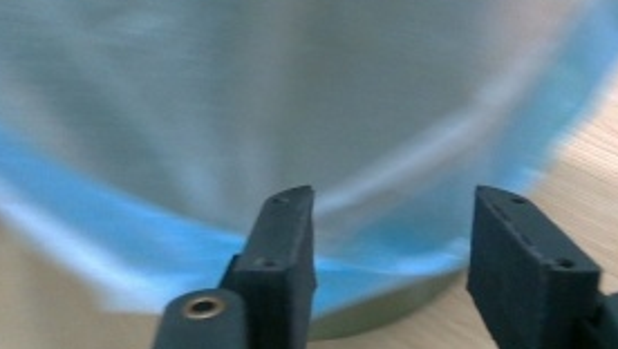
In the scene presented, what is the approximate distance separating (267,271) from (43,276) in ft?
0.752

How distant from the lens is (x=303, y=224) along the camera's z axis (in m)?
0.088

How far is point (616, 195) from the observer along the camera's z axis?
214 mm

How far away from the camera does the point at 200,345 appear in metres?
0.062

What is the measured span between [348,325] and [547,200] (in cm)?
11.4

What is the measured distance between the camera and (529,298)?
73mm

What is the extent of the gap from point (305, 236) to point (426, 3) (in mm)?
63

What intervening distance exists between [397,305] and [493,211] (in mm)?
107

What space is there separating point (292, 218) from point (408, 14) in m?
0.057

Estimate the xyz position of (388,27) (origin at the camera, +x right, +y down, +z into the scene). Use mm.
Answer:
(19, -34, 114)

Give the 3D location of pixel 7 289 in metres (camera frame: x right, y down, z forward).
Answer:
(-0.151, 0.059, 0.255)

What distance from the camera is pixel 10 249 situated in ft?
0.931

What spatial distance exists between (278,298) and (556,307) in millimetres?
41

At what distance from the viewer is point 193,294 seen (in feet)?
0.238

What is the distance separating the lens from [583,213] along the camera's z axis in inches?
8.25

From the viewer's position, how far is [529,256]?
73mm

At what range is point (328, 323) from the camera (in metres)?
0.184

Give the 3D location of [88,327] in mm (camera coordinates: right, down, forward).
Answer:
(-98, 69, 222)
